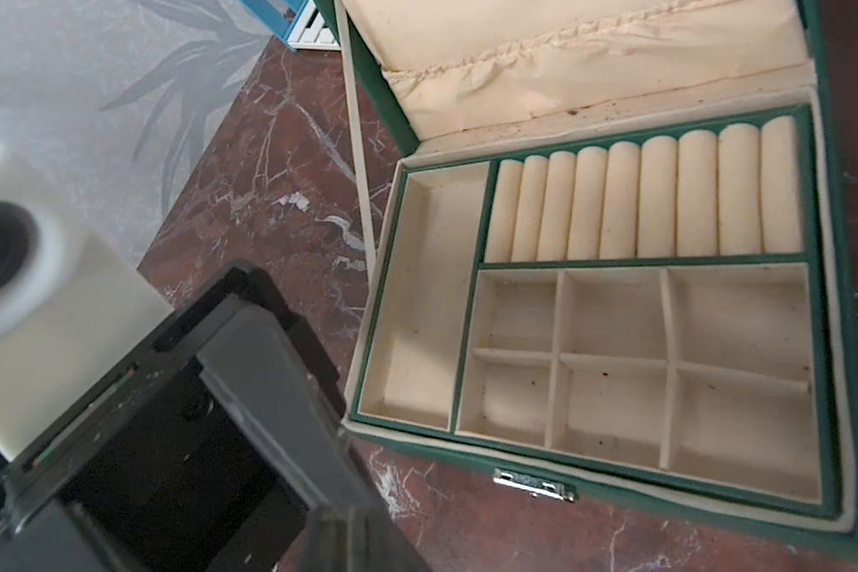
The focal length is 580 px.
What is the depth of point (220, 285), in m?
0.170
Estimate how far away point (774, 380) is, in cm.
22.0
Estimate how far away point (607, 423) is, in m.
0.265
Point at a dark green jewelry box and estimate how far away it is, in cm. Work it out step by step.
Pixel: (595, 14)
Endpoints: (397, 169), (828, 107)
Size in the image = √((828 − 397)² + (169 − 107)²) = 435 px
Real size ≈ 22.5 cm
Depth = focal length × real size / size in the image = 580 × 22.5 / 435 = 30.0 cm
